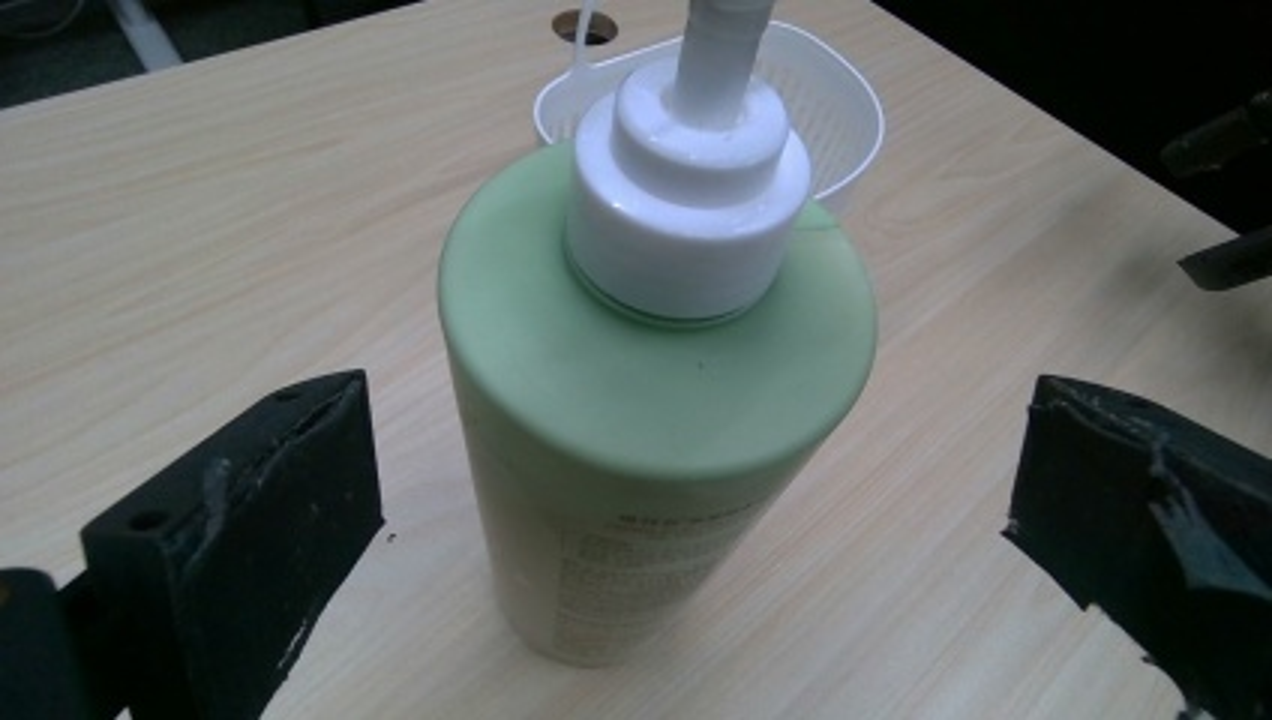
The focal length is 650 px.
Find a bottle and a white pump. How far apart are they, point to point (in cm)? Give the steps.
Bottle: at (655, 301), depth ≈ 9.7 cm
White pump: at (691, 157), depth ≈ 8.3 cm
Gap across the image ≈ 1.7 cm
Depth gap = 9.7 - 8.3 = 1.4 cm
Total distance = √(gap across the image² + depth gap²) = √(1.7² + 1.4²) = 2.2 cm
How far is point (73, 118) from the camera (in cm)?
36.9
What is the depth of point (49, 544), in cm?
24.5
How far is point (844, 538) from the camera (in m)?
0.286
